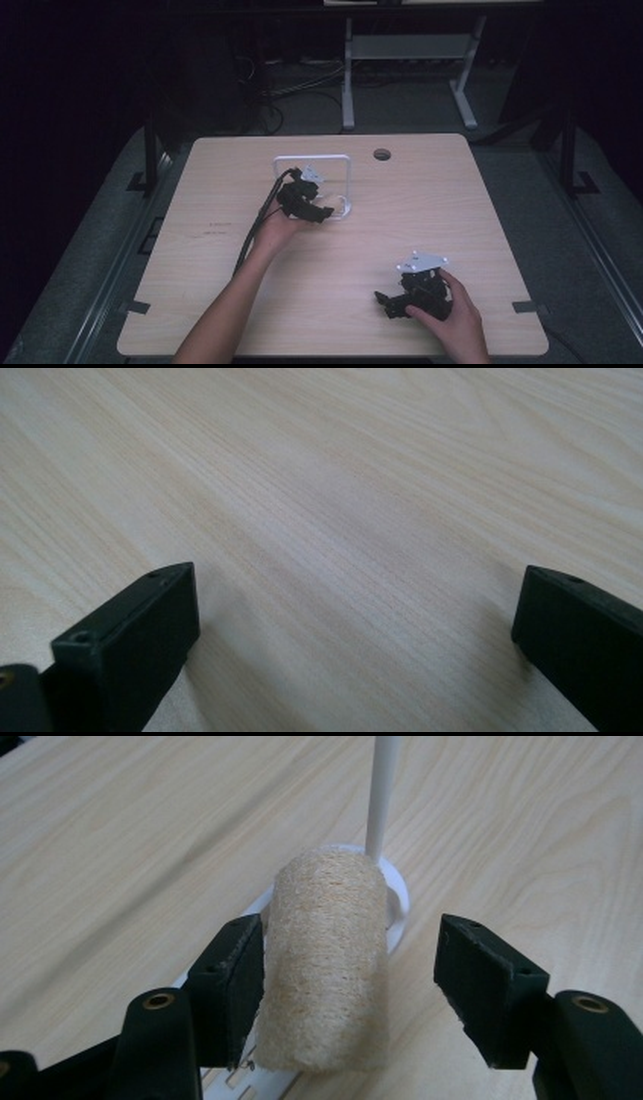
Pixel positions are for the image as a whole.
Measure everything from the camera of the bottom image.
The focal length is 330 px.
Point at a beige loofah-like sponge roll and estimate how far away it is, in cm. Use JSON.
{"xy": [326, 964], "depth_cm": 11.3}
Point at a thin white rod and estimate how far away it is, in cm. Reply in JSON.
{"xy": [379, 788], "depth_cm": 12.0}
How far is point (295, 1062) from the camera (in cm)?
10.7
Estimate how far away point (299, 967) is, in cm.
11.4
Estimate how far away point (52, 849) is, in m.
0.201
